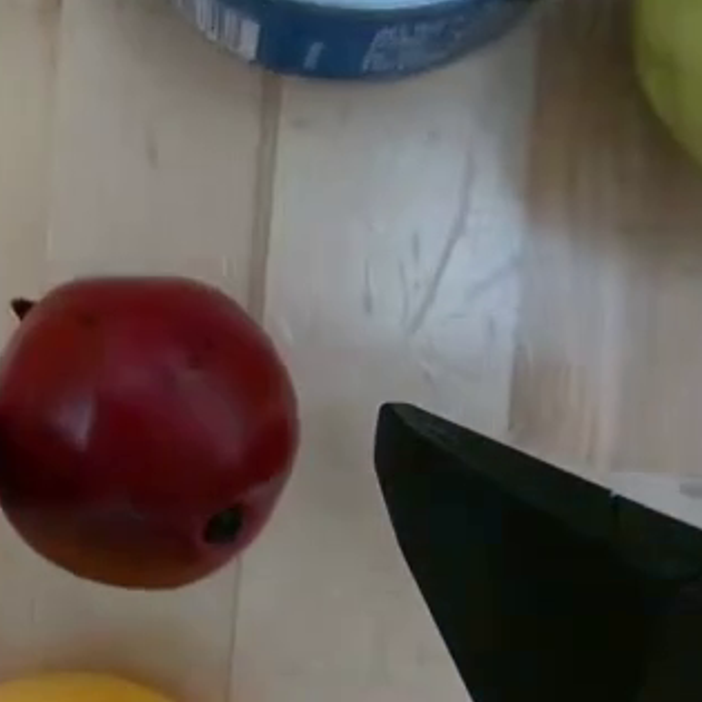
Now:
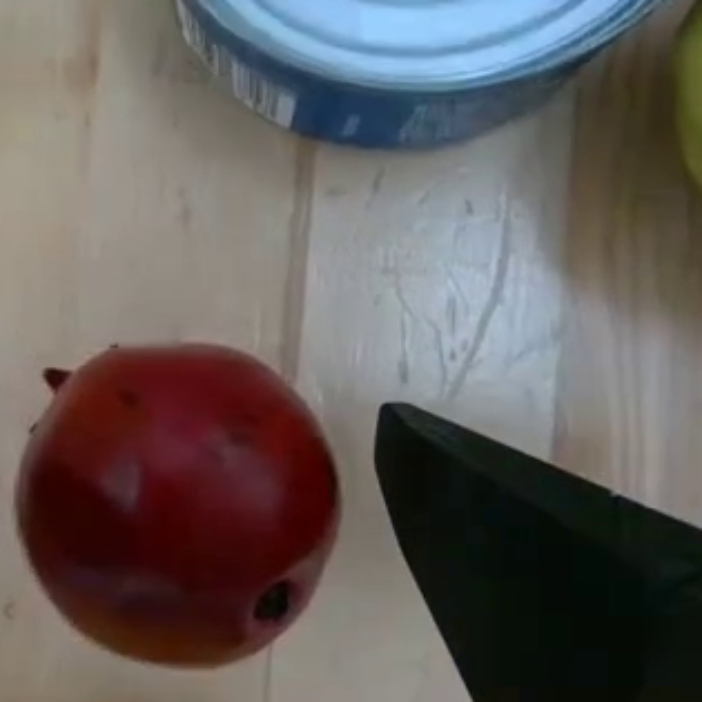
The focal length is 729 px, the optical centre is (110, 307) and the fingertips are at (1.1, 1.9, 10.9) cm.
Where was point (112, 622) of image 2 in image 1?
[74, 548]
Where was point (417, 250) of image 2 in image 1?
[382, 183]
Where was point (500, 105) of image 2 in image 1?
[462, 29]
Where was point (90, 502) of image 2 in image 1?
[53, 429]
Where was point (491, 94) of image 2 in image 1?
[452, 12]
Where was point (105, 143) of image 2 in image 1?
[70, 80]
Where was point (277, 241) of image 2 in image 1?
[243, 174]
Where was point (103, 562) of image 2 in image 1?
[63, 487]
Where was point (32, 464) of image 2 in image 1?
out of view
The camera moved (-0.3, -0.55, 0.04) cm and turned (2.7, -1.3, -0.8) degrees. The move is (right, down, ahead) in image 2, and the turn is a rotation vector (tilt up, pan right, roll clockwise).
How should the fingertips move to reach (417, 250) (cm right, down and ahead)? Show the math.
Same point in image 1: (382, 183)
Lens distortion: small
Corrected for the turn = (382, 183) rotated by (-2.7, 1.3, 0.8) degrees = (401, 221)
Disparity in y = 221 - 250 = -29 px
Pixels from centre = 221 - 307 = -86 px
Depth = (focal length · move down - pixels from centre · move ahead) / disparity = (729 · (-0.55) - (-86) · 0.04) / (-29) = (-400.95 - (-3.44)) / (-29) = -397.51 / (-29) = 13.7 cm
Right of the camera = (x - centre x) · depth / focal length = (417 - 110) · 13.7 / 729 = 5.8 cm
Down from the camera = (y - centre y) · depth / focal length = (250 - 307) · 13.7 / 729 = -1.1 cm
From the fingertips = (right, down, depth) - fingertips = (5.8, -1.1, 13.7) - (1.1, 1.9, 10.9) = (4.7, -3.0, 2.8) cm
Would the fingertips close on that exact spot? no
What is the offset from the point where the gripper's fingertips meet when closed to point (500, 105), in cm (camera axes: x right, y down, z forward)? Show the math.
Same point in image 1: (462, 29)
Lens distortion: small
Corrected for the turn = (462, 29) rotated by (-2.7, 1.3, 0.8) degrees = (480, 70)
Disparity in y = 70 - 105 = -35 px
Pixels from centre = 70 - 307 = -237 px
Depth = (focal length · move down - pixels from centre · move ahead) / disparity = (729 · (-0.55) - (-237) · 0.04) / (-35) = (-400.95 - (-9.48)) / (-35) = -391.47 / (-35) = 11.2 cm
Right of the camera = (x - centre x) · depth / focal length = (500 - 110) · 11.2 / 729 = 6.0 cm
Down from the camera = (y - centre y) · depth / focal length = (105 - 307) · 11.2 / 729 = -3.1 cm
From the fingertips = (right, down, depth) - fingertips = (6.0, -3.1, 11.2) - (1.1, 1.9, 10.9) = (4.9, -5.0, 0.3) cm
Would the fingertips close on that exact spot? no
